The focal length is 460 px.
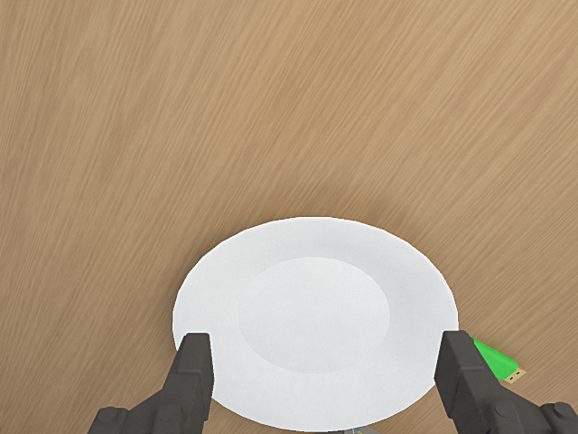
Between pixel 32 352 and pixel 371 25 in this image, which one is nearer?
pixel 371 25

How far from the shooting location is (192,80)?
0.236 meters

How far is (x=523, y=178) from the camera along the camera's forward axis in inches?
10.04

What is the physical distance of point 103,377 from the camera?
13.63 inches

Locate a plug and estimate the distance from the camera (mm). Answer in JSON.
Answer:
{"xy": [500, 363], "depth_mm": 312}

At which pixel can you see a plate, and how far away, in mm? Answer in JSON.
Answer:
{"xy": [317, 322], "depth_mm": 306}

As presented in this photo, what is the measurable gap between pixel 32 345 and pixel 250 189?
208mm

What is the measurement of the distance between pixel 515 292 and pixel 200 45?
239mm

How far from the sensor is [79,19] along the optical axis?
22.4 cm

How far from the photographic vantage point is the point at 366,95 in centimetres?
23.6

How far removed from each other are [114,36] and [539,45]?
207 millimetres

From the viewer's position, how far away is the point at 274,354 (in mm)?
322

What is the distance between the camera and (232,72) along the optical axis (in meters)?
0.233

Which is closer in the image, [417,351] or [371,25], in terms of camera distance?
[371,25]

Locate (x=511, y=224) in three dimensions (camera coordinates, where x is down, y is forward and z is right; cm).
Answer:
(0.4, 26.9, 13.0)

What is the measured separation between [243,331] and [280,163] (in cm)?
12.4

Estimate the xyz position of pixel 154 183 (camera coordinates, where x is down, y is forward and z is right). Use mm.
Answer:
(-20, 265, -77)

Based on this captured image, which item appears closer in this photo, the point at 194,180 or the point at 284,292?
the point at 194,180

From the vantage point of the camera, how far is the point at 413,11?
216 mm
